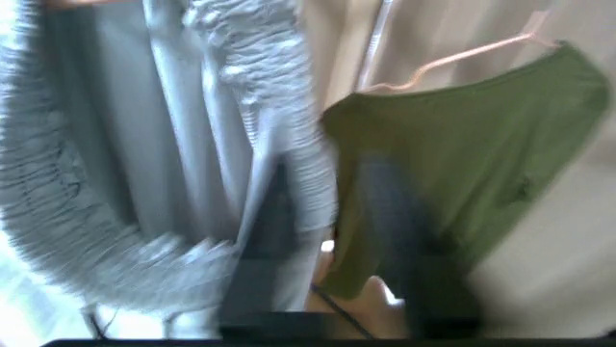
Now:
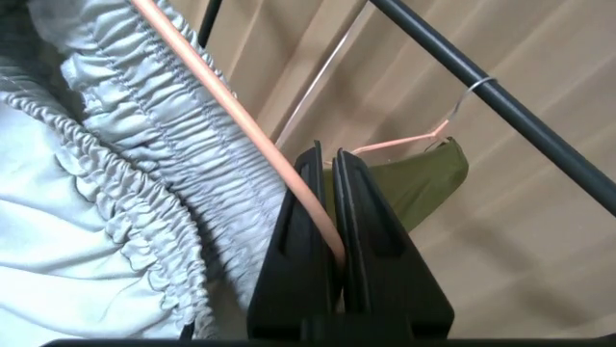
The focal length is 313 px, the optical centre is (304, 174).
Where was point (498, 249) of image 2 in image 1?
out of view
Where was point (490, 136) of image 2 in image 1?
[610, 27]
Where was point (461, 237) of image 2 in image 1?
[597, 165]
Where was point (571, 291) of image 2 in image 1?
out of view
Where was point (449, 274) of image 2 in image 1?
[590, 213]
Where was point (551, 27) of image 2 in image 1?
out of view
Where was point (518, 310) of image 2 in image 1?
out of view
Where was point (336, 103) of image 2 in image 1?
[402, 57]
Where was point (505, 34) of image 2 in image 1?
out of view
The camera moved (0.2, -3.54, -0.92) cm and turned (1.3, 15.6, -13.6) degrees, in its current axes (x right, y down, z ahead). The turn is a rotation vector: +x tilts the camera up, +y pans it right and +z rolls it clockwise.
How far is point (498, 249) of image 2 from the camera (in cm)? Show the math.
In image 1: out of view, so can't triangulate
Depth by eye ≈ 65.9 cm
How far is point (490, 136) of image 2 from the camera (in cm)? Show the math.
In image 1: (610, 27)
Lens distortion: too large to triangulate
Depth by eye ≈ 56.1 cm
